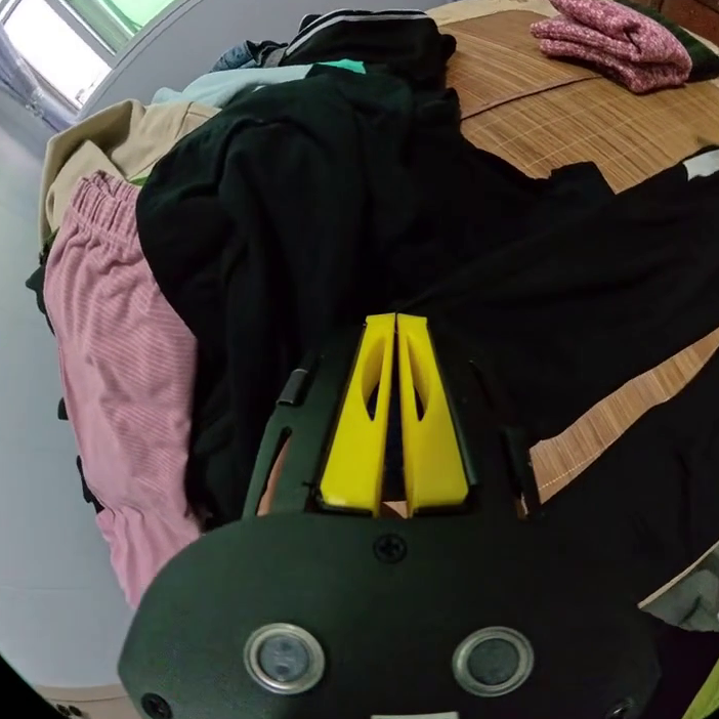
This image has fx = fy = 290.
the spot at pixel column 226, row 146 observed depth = 25.5 cm
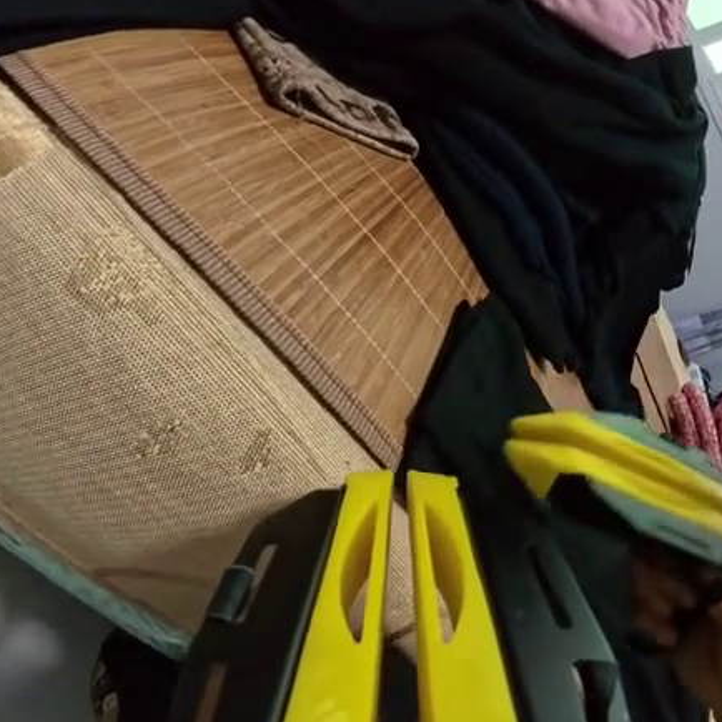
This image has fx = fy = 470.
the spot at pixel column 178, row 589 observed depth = 29.0 cm
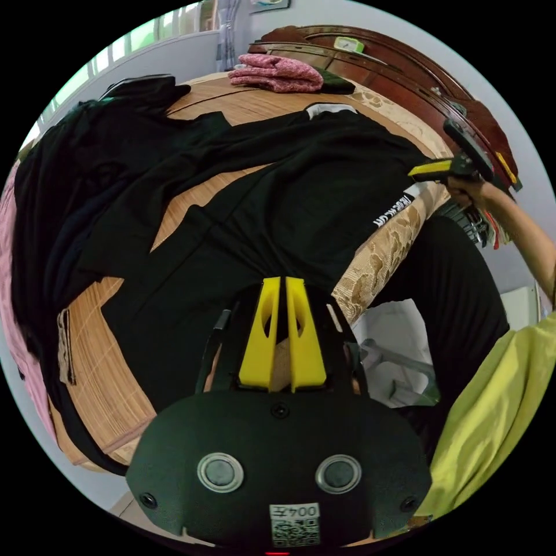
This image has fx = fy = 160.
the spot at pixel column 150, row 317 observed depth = 22.9 cm
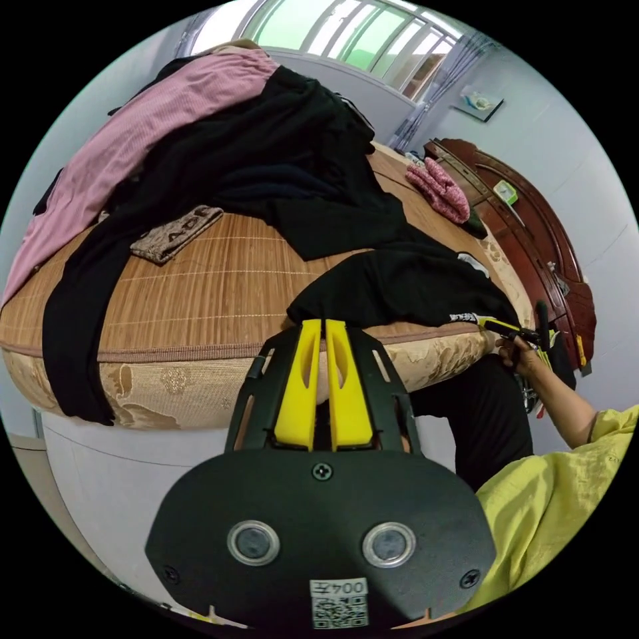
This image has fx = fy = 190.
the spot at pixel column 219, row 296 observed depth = 29.8 cm
